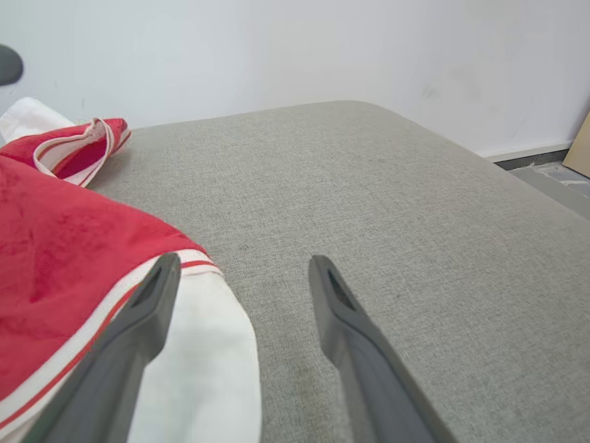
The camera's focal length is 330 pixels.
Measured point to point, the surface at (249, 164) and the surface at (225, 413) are 0.21 m apart.
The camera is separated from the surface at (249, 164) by 0.30 m.
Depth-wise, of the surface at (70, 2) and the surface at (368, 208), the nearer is the surface at (368, 208).
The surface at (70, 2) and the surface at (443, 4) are 0.68 m apart.
